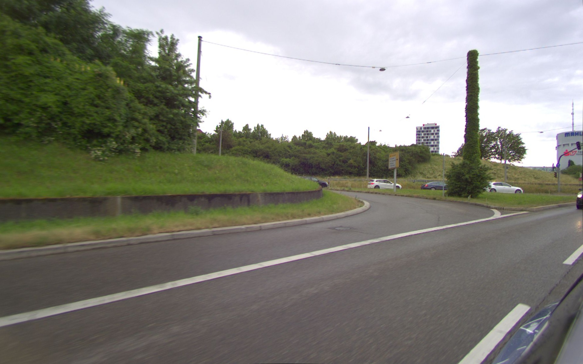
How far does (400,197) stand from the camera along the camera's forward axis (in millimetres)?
23173

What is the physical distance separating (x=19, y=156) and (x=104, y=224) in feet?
16.7

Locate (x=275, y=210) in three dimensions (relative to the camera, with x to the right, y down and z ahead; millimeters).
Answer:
(-420, 1074, 10590)

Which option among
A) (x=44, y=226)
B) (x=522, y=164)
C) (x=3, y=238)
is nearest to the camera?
(x=3, y=238)

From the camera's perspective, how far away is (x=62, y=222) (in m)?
7.35

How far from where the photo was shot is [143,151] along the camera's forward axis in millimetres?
13316

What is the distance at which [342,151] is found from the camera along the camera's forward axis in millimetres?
70158

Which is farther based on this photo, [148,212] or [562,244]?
[148,212]

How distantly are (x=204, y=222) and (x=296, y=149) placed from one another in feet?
193

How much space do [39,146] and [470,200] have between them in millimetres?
23733

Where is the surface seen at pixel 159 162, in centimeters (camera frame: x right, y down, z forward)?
(-528, -63, 1242)

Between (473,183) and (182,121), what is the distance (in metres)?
21.4

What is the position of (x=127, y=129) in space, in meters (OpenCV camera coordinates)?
(-6.48, -1.92, 12.20)

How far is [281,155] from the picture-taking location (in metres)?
64.0

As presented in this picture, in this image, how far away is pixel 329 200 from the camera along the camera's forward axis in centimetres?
1526

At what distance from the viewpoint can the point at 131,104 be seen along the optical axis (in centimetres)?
1251

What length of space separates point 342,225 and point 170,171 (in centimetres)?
713

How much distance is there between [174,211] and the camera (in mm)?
9216

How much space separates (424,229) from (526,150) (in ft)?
295

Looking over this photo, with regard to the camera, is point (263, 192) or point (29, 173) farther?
point (263, 192)

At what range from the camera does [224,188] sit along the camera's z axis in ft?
37.2

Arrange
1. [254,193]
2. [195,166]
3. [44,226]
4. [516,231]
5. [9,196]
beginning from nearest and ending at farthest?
[44,226]
[9,196]
[516,231]
[254,193]
[195,166]

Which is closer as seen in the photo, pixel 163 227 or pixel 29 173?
pixel 163 227
